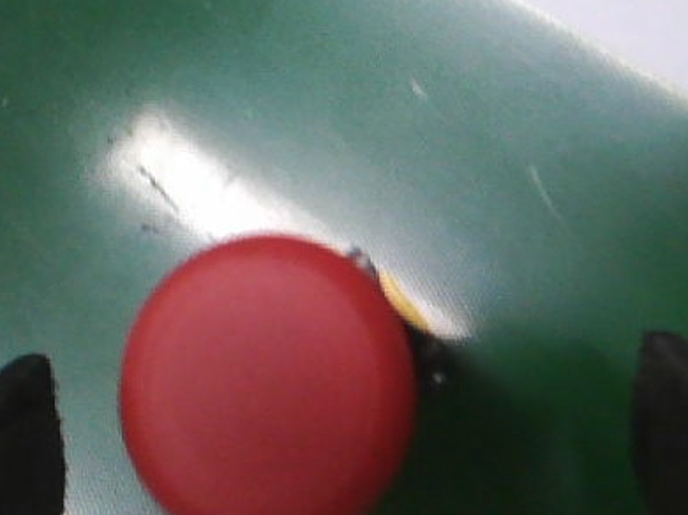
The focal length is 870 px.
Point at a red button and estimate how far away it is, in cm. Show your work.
Pixel: (269, 388)
Edges: (160, 502), (377, 285)
Apparent size = sqrt((377 - 160)^2 + (502 - 285)^2) = 307 px
True size: about 3.4 cm
Depth = focal length * true size / apparent size = 870 * 3.4 / 307 = 9.6 cm
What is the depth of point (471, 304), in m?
0.179
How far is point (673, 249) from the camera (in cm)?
17.6
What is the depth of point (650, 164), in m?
0.180
